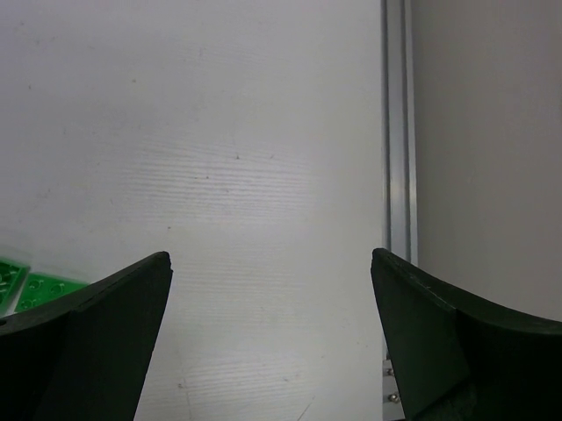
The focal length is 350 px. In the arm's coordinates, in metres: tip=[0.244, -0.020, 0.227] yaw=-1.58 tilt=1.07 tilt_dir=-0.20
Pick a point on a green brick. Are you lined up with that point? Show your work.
Green brick: pixel (44, 288)
Spot straight below the gripper: (209, 265)
Error right in the image: about -0.136 m
Error up in the image: about -0.019 m
Image right, in the arm's axes = (cos(yaw), sin(yaw)) = (cos(-1.58), sin(-1.58)) = (-0.009, -1.000)
Image up, in the arm's axes = (-sin(yaw), cos(yaw)) = (1.000, -0.009)
Move = error right * image right + error up * image up = -0.136 * (-0.009, -1.000) + (-0.019) * (1.000, -0.009) = (-0.018, 0.136) m
Target = tip + move = (0.244, -0.020) + (-0.018, 0.136) = (0.226, 0.116) m
Length of the move = sqrt((-0.018)^2 + 0.136^2) = 0.137 m
Lined up (within 0.02 m)? 0.137 >= 0.02, so no
